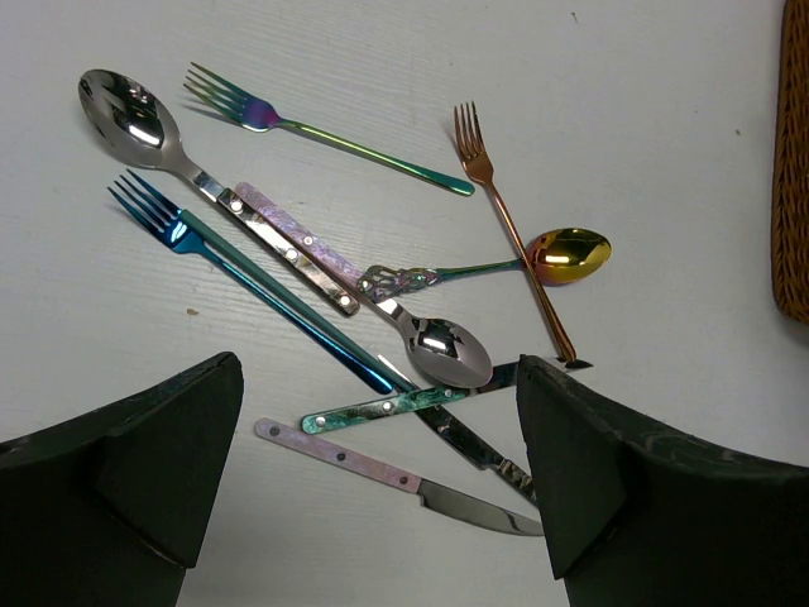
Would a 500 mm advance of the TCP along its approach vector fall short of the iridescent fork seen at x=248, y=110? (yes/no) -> No.
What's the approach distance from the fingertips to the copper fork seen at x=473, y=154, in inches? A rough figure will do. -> 10
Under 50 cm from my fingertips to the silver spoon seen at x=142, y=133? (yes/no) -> Yes.
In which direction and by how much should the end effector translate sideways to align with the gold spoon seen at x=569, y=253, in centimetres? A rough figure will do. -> right: 14
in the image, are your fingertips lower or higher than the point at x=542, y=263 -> Lower.
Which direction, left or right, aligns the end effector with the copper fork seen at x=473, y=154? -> right
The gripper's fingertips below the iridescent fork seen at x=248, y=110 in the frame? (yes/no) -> Yes.
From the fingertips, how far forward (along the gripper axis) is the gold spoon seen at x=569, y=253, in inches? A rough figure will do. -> 7
